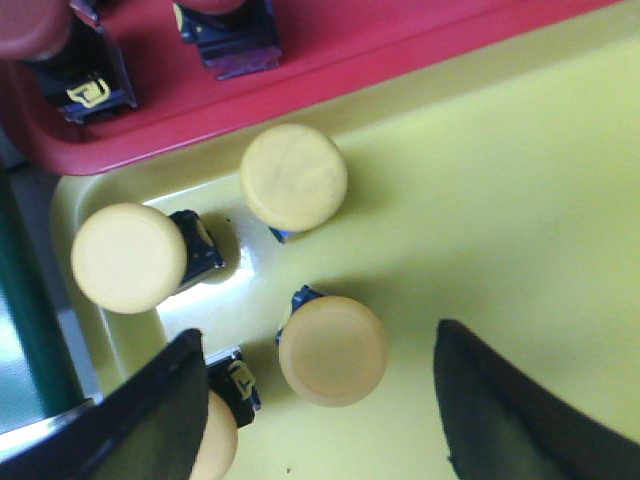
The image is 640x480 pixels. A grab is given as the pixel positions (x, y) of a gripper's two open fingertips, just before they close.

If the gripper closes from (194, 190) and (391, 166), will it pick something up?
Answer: Yes

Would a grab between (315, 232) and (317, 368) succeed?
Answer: No

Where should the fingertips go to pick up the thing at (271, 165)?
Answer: [[220, 197], [368, 180]]

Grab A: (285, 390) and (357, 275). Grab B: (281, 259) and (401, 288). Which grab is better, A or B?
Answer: A

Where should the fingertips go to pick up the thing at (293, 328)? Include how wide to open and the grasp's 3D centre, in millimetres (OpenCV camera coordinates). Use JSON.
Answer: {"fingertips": [[257, 359], [400, 314]], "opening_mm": 61, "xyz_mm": [5, 44, 202]}

